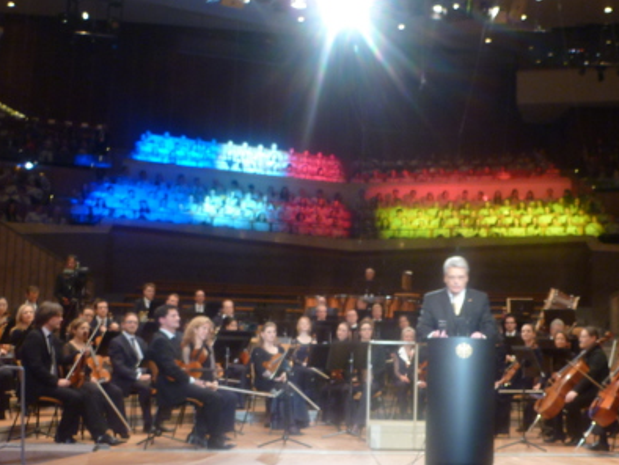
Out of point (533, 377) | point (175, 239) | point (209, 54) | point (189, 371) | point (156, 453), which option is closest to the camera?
point (156, 453)

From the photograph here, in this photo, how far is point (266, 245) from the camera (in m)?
19.3

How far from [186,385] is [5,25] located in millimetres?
15645

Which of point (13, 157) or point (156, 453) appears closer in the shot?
point (156, 453)

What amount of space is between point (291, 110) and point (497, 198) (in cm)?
608

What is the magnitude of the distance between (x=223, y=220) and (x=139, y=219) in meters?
1.74

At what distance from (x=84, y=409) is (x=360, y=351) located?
2379mm

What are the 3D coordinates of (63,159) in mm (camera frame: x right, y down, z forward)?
(-4828, -1434, 19009)

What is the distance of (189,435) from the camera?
824 centimetres

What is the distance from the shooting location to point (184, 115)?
21861 millimetres

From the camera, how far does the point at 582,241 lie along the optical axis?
1706 centimetres

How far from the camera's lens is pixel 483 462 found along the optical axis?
482 centimetres

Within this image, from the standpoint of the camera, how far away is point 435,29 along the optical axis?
20.8 metres

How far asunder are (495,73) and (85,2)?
9.45m

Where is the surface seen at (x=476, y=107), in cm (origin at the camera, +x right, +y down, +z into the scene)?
(405, -302, 2215)

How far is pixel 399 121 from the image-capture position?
74.2ft

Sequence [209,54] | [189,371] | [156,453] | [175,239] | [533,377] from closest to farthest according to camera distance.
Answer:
[156,453] → [189,371] → [533,377] → [175,239] → [209,54]

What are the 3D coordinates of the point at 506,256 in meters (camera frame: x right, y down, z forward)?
(3.85, 0.47, 17.76)

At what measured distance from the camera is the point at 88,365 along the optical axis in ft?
26.8

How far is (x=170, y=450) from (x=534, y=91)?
1510 cm

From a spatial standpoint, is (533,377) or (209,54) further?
(209,54)

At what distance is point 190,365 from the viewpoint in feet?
26.7

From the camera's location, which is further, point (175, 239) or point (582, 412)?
point (175, 239)
